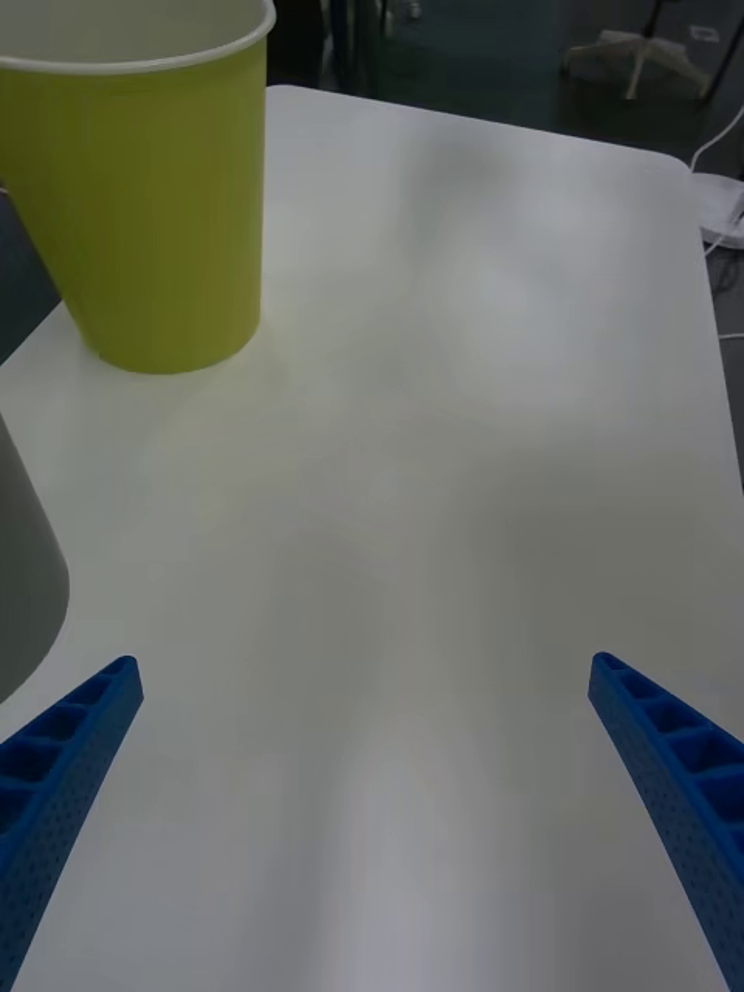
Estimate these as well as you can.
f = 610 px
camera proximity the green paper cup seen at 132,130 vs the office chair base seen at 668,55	The green paper cup.
